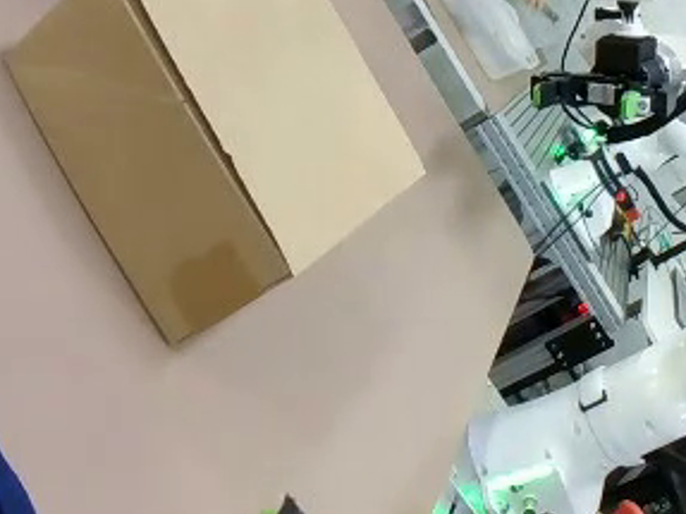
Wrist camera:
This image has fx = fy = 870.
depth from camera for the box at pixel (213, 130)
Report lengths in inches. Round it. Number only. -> 16
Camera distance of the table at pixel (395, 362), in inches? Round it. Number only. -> 25
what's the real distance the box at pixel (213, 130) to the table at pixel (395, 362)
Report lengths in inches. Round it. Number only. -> 12
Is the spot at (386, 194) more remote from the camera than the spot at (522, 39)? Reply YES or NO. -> NO
